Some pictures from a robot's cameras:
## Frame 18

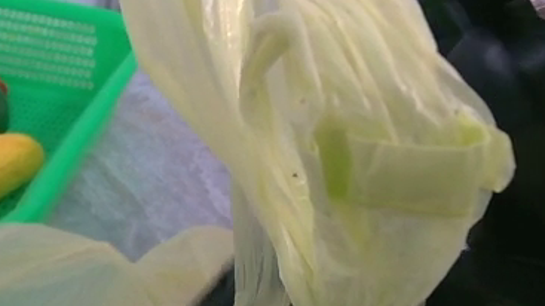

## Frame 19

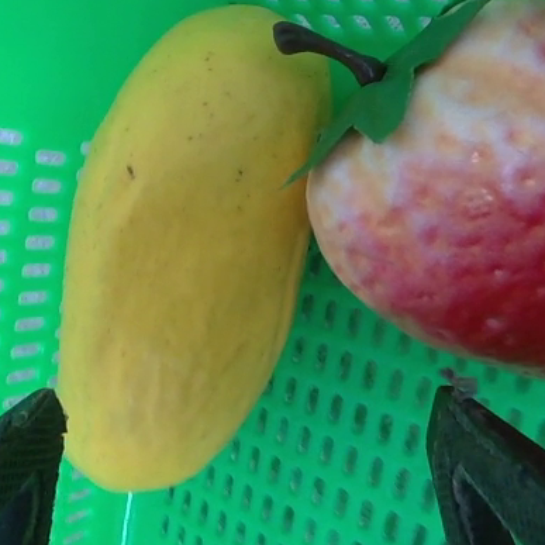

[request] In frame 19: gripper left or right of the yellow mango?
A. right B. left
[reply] A
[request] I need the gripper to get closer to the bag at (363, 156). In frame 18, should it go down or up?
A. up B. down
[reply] A
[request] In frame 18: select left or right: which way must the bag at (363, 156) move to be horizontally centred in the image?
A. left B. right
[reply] A
